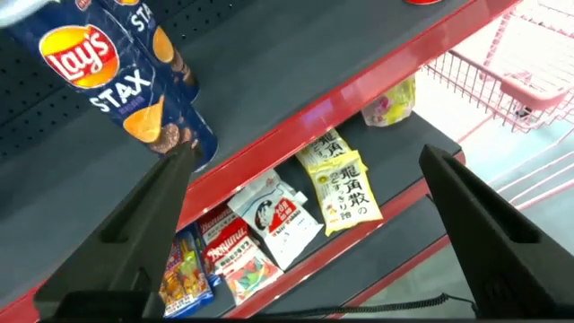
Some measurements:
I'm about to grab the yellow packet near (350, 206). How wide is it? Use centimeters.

Close to 12.2 centimeters.

